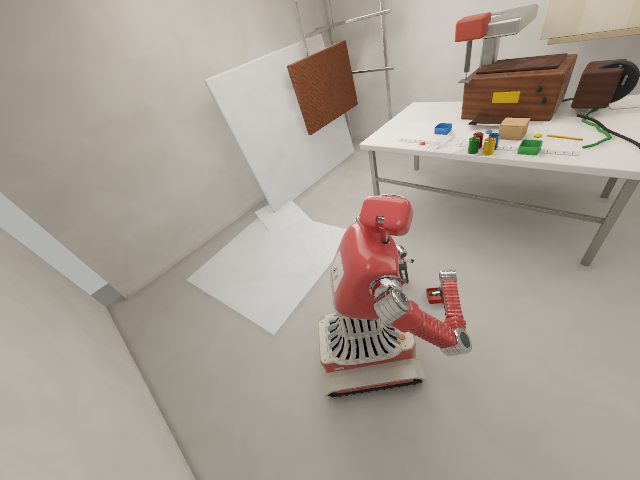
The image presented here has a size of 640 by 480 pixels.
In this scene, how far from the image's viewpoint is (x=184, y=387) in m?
1.809

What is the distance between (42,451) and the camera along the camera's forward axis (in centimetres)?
78.9

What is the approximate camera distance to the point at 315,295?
2.119 metres

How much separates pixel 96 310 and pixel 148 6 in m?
2.518

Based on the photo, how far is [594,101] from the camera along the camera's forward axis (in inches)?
66.01

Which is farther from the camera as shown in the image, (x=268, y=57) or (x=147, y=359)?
(x=268, y=57)

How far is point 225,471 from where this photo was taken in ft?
4.606

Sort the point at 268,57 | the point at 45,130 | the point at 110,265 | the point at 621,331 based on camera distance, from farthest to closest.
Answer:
the point at 268,57, the point at 110,265, the point at 45,130, the point at 621,331

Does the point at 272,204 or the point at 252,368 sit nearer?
the point at 252,368

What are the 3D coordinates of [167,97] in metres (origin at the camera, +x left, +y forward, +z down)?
(1.358, 2.385, -1.269)

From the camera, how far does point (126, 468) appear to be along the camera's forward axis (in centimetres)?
103.3

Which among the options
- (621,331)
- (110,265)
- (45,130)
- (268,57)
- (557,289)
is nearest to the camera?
(621,331)

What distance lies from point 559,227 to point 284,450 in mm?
2422

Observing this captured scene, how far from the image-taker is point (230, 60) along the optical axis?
8.783ft

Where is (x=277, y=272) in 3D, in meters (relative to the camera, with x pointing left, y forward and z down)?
(0.381, 2.403, 0.292)

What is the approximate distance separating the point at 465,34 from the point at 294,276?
6.943 feet

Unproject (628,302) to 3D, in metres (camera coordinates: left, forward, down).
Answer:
(-1.769, 1.536, 0.358)

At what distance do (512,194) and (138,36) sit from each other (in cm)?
341.5

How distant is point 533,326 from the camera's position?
156.3cm

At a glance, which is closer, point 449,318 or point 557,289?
point 449,318

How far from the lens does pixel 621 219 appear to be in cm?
195.5

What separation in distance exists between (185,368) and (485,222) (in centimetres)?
260.8

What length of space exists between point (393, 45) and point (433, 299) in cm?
287.7
